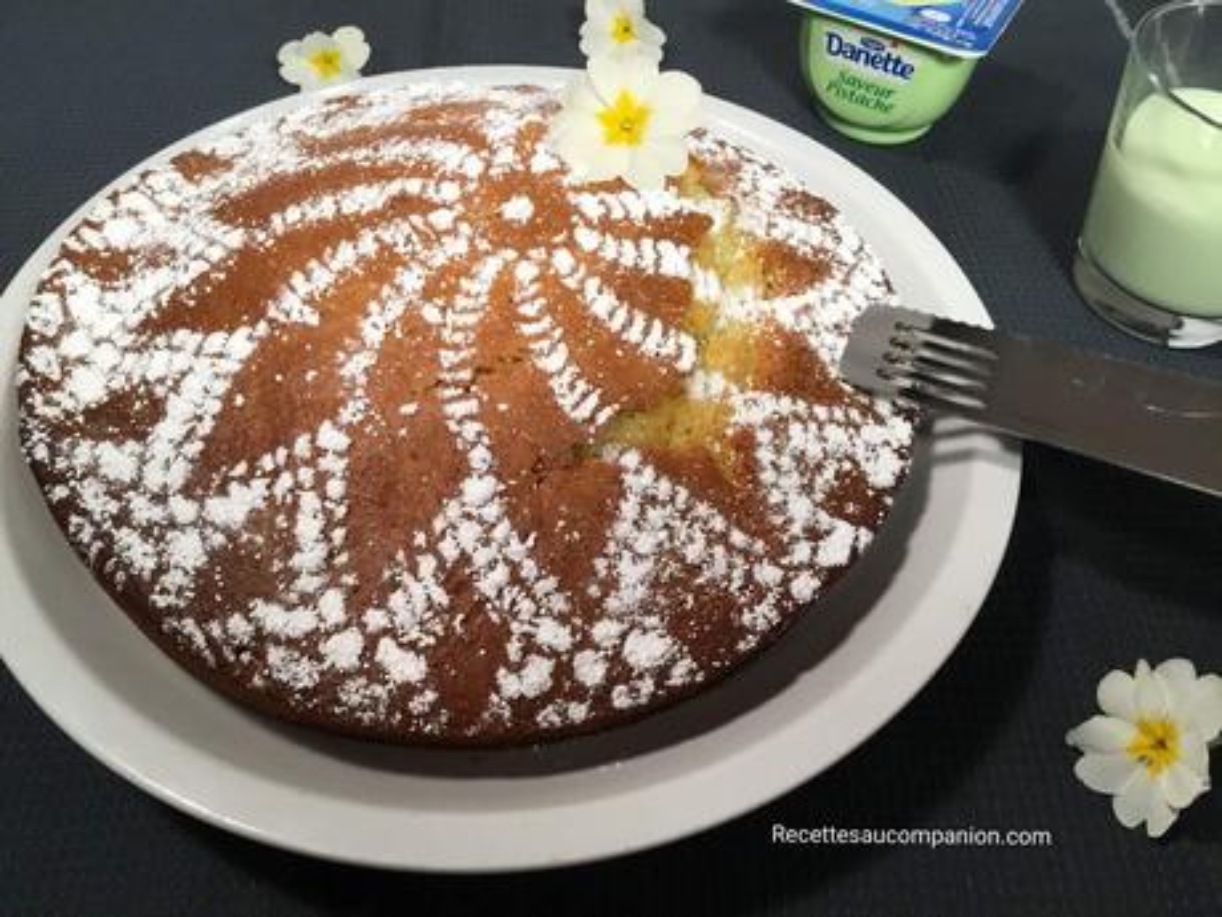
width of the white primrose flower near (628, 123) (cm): 4.1
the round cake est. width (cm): 23.2
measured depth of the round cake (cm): 46.2
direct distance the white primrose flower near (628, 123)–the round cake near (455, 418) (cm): 9.9
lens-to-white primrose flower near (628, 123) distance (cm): 49.5
